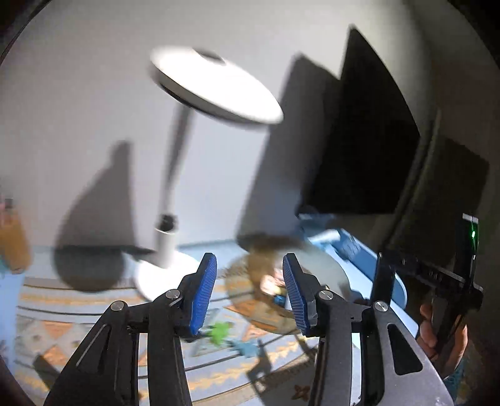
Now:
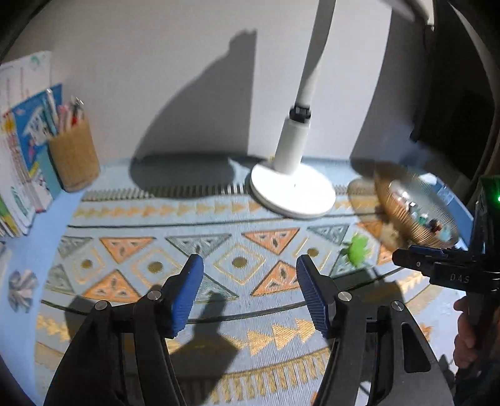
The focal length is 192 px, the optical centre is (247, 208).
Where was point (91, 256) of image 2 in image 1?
[37, 333]
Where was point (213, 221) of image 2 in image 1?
hidden
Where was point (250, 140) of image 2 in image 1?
[138, 235]
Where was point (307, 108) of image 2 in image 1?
[171, 215]
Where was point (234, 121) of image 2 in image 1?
[122, 222]
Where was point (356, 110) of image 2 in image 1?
[234, 195]
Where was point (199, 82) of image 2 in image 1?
[90, 191]
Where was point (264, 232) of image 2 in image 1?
hidden
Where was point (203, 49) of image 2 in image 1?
[90, 161]
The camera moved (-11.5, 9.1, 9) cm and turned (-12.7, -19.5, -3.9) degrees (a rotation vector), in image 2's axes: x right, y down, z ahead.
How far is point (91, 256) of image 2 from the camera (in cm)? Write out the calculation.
In image 1: (37, 333)
Lens distortion: too large to triangulate
Estimated depth: about 17.9 cm
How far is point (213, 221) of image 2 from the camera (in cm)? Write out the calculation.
In image 1: hidden, so can't triangulate
Estimated depth: about 25.8 cm
